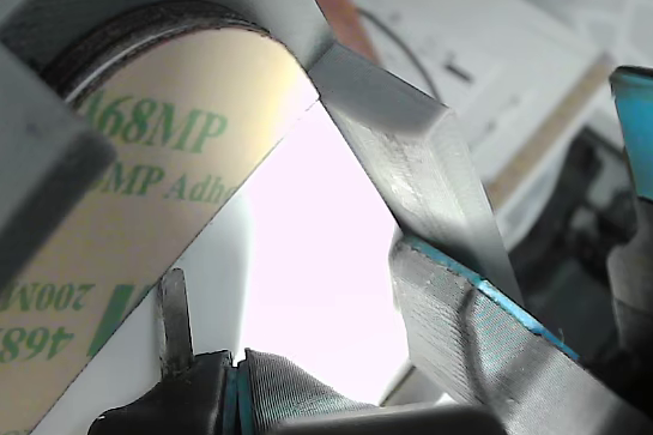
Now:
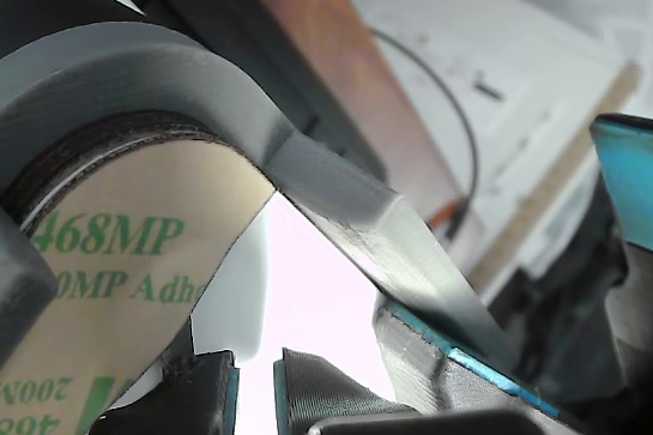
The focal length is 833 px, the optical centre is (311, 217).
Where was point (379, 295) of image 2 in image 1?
[397, 228]
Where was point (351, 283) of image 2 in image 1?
[374, 212]
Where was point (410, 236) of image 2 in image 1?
[452, 156]
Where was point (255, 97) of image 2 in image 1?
[305, 1]
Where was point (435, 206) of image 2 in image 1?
hidden
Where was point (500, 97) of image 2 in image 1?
[470, 79]
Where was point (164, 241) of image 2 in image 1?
[206, 138]
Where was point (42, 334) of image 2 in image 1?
[69, 230]
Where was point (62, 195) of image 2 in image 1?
[112, 72]
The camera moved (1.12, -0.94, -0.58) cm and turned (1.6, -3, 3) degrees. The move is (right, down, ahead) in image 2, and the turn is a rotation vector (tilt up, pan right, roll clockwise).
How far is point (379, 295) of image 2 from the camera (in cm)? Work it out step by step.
In image 1: (397, 228)
Lens distortion: small
Without the rotation = (397, 228) rotated by (-1.6, 3, -3) degrees = (442, 246)
Disparity in x = 442 - 379 = 63 px
Pixels from centre = 442 - 311 = 131 px
Depth = (focal length × move right - pixels from centre × move ahead) / disparity = (833 × 1.12 - 131 × (-0.58)) / 63 = (932.96 - (-75.98)) / 63 = 1008.94 / 63 = 16.0 cm
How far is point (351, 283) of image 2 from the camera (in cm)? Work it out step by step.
In image 1: (374, 212)
Lens distortion: small
Without the rotation = (374, 212) rotated by (-1.6, 3, -3) degrees = (418, 231)
Disparity in x = 418 - 351 = 67 px
Pixels from centre = 418 - 311 = 107 px
Depth = (focal length × move right - pixels from centre × move ahead) / disparity = (833 × 1.12 - 107 × (-0.58)) / 67 = (932.96 - (-62.06)) / 67 = 995.02 / 67 = 14.9 cm
